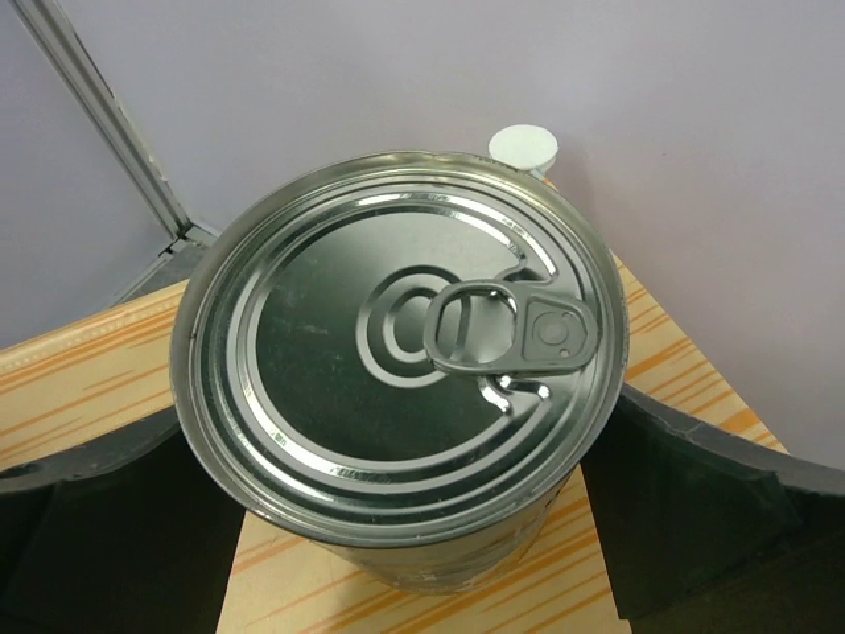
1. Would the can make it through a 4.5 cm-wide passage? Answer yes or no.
no
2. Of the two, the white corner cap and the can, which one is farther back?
I think the white corner cap.
